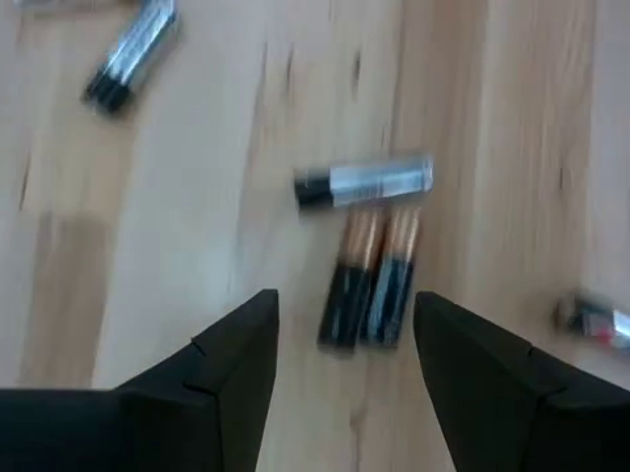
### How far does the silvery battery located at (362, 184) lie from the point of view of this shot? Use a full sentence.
The distance between the lens and the silvery battery located at (362, 184) is 0.156m.

